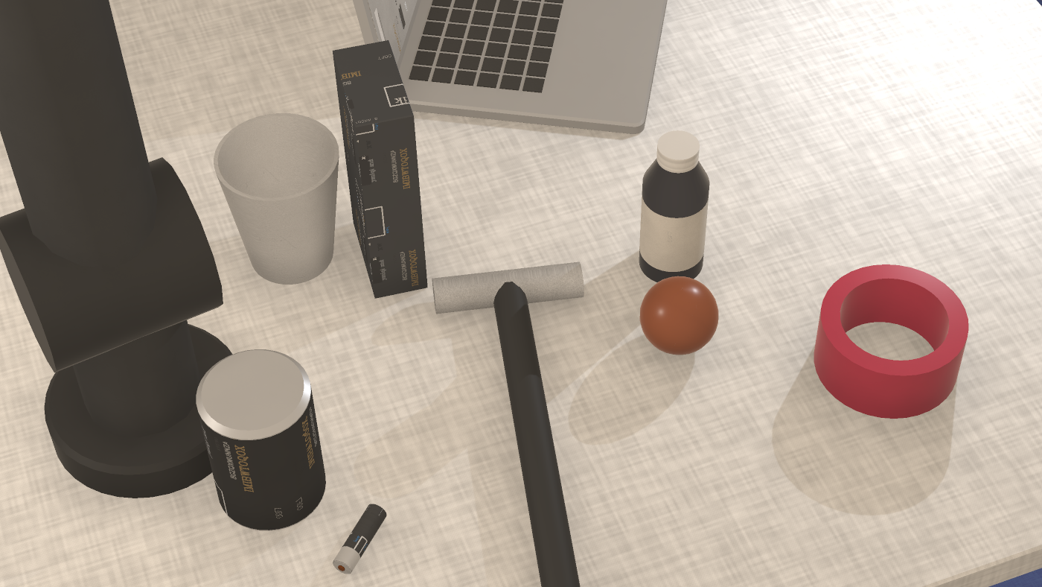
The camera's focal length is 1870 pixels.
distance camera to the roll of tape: 1.36 m
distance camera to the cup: 1.41 m
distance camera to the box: 1.30 m
